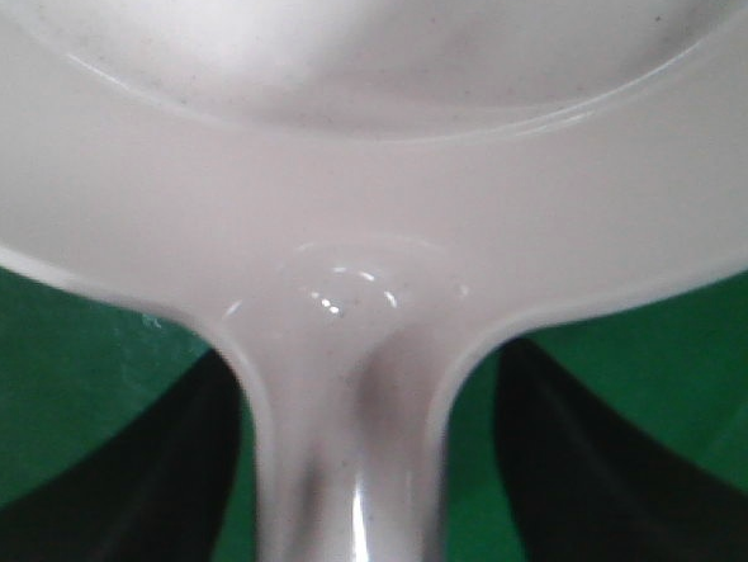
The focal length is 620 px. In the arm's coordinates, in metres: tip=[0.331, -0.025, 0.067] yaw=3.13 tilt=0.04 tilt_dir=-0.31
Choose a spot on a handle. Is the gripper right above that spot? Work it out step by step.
Handle: pixel (346, 459)
Spot straight below the gripper: (370, 386)
Gap right in the image ≈ -0.003 m
Gap up in the image ≈ 0.004 m
Image right, in the arm's axes = (cos(yaw), sin(yaw)) = (cos(3.13), sin(3.13)) = (-1.000, 0.012)
Image up, in the arm's axes = (-sin(yaw), cos(yaw)) = (-0.012, -1.000)
Move = gap right * image right + gap up * image up = -0.003 * (-1.000, 0.012) + 0.004 * (-0.012, -1.000) = (0.003, -0.004) m
Target = tip + move = (0.331, -0.025) + (0.003, -0.004) = (0.334, -0.029) m
Length of the move = sqrt(0.003^2 + (-0.004)^2) = 0.005 m
Lined up (within 0.02 m)? 0.005 < 0.02, so yes
